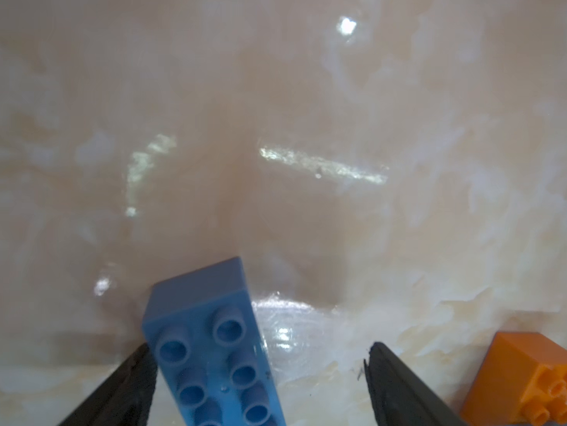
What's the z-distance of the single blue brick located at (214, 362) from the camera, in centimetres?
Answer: 7.8 centimetres.
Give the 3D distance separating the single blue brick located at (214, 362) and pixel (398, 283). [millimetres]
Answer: 78 millimetres.
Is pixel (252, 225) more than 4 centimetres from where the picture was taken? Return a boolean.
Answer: True
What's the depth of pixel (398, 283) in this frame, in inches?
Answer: 4.4 inches.
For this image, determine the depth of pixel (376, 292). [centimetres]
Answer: 11.1 centimetres.
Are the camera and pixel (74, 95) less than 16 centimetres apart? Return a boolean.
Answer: True
